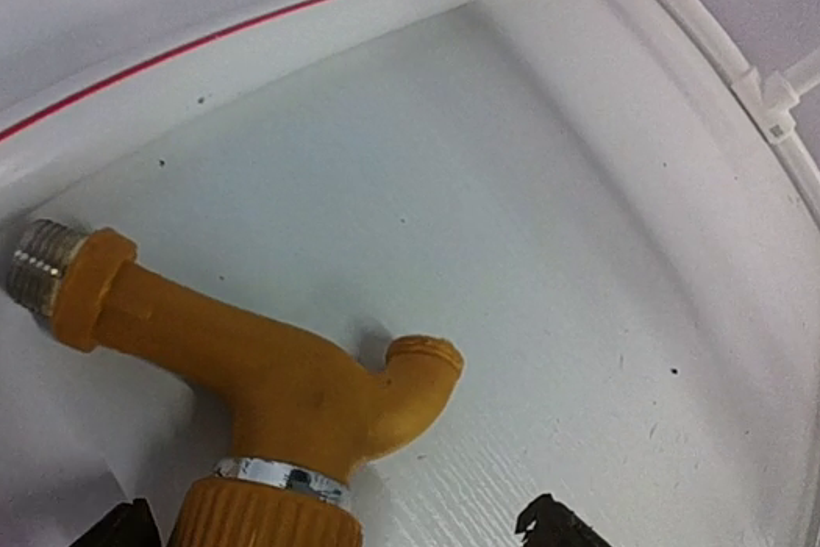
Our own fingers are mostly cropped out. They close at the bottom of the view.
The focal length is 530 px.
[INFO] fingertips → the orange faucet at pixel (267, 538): 1.8 cm
